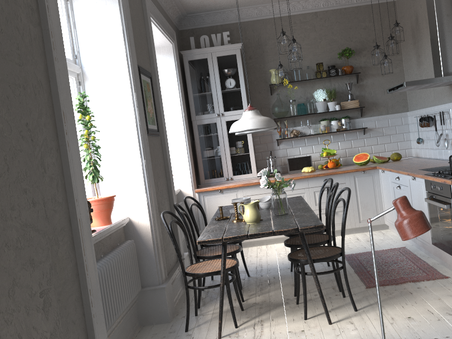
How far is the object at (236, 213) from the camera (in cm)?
411.0
